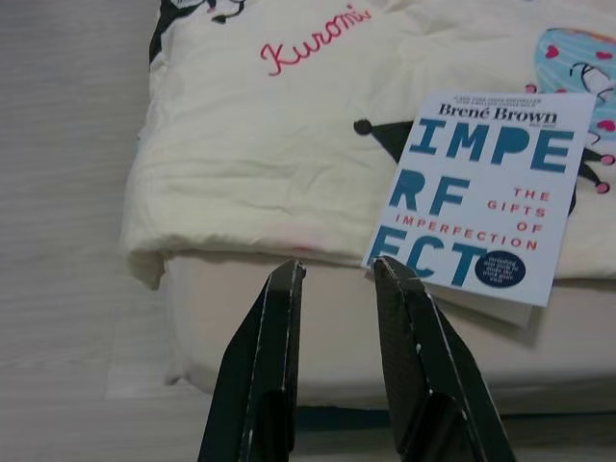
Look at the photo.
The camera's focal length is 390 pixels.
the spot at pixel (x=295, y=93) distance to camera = 38.8 cm
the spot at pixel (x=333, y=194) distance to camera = 35.3 cm
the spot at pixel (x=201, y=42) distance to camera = 44.1 cm
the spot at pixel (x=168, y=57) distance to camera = 47.1 cm
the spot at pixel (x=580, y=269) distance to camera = 31.9 cm
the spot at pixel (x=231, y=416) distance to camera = 6.2 cm
